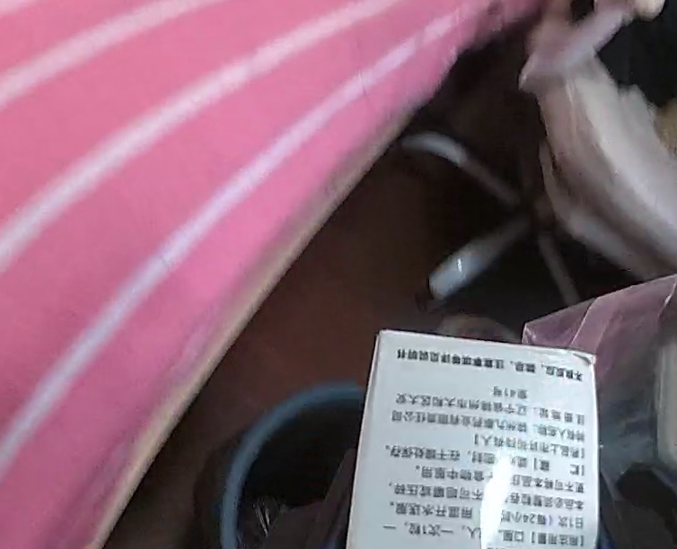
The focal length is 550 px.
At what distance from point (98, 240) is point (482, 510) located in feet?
0.774

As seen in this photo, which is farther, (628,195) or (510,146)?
(510,146)

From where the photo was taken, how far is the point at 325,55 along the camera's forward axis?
425 mm

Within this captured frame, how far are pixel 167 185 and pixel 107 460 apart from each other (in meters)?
0.150

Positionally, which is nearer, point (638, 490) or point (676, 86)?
point (638, 490)

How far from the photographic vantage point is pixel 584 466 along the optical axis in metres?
0.086

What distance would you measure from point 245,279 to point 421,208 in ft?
2.645

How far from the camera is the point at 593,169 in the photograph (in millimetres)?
659

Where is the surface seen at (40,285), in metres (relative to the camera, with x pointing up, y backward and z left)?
(-0.002, -0.230, 0.140)

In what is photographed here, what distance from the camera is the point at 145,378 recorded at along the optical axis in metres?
0.287

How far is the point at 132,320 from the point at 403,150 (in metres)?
1.025

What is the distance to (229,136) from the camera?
0.342m

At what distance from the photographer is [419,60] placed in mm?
587

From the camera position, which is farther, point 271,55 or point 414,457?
point 271,55

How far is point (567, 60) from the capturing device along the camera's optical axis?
69.1 centimetres

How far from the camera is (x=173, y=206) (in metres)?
0.304

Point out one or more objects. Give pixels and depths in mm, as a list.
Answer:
- flat white-and-green cardboard box (472, 520): 81 mm
- pink striped bed (51, 117): 249 mm

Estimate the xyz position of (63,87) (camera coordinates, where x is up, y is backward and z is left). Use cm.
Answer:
(9.9, -25.8, 15.1)
